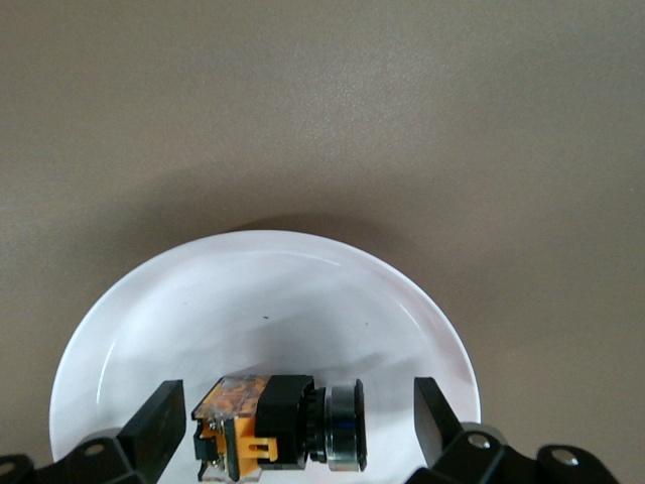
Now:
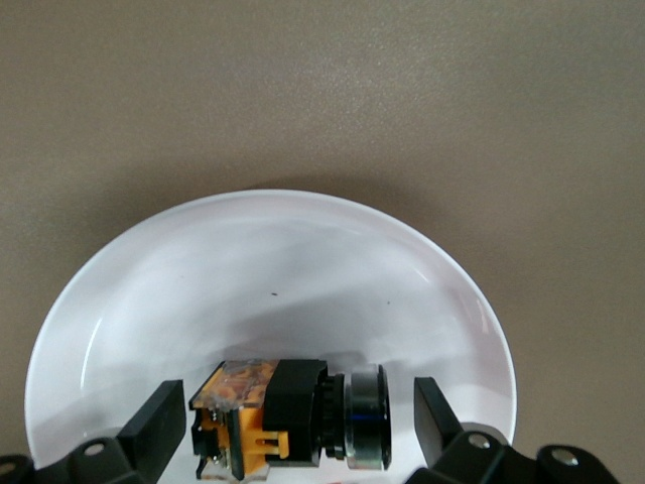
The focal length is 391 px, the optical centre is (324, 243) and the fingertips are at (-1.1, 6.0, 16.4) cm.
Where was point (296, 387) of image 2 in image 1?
[284, 399]
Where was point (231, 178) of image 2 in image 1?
[227, 218]
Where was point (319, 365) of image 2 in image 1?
[306, 380]
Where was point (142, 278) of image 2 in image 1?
[150, 305]
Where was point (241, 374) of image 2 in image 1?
[237, 389]
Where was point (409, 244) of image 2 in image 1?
[382, 274]
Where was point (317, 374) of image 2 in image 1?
[304, 388]
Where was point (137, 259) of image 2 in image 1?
[146, 289]
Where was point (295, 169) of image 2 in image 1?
[282, 210]
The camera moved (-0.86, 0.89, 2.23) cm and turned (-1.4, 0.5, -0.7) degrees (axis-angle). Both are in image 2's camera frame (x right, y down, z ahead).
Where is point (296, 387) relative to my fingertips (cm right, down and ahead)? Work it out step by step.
In image 1: (284, 399)
Lens distortion: small
Without the rotation = (284, 399) rotated by (1.4, -0.5, 0.7) degrees = (279, 388)
Disparity in x = 279 − 296 = -17 px
Pixels from centre = 279 − 324 = -45 px
Depth = (focal length × move right − pixels from centre × move ahead) / disparity = (391 × (-0.86) − (-45) × 2.23) / (-17) = (-336.26 − (-100.35)) / (-17) = -235.91 / (-17) = 13.9 cm
Right of the camera = (x − centre x) × depth / focal length = (296 − 324) × 13.9 / 391 = -1.0 cm
Down from the camera = (y − centre y) × depth / focal length = (387 − 243) × 13.9 / 391 = 5.1 cm
Offset = (right, down, depth) − fingertips = (-1.0, 5.1, 13.9) − (-1.1, 6.0, 16.4) = (0.1, -0.9, -2.5) cm
Between the fingers? maybe
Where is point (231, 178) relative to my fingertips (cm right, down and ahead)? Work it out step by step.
In image 1: (227, 218)
Lens distortion: small
Without the rotation = (227, 218) rotated by (1.4, -0.5, 0.7) degrees = (224, 207)
Disparity in y = 207 − 178 = 29 px
Pixels from centre = 207 − 243 = -36 px
Depth = (focal length × move down − pixels from centre × move ahead) / disparity = (391 × 0.89 − (-36) × 2.23) / 29 = (347.99 − (-80.28)) / 29 = 428.27 / 29 = 14.8 cm
Right of the camera = (x − centre x) × depth / focal length = (231 − 324) × 14.8 / 391 = -3.5 cm
Down from the camera = (y − centre y) × depth / focal length = (178 − 243) × 14.8 / 391 = -2.5 cm
Offset = (right, down, depth) − fingertips = (-3.5, -2.5, 14.8) − (-1.1, 6.0, 16.4) = (-2.4, -8.5, -1.6) cm
Between the fingers? no
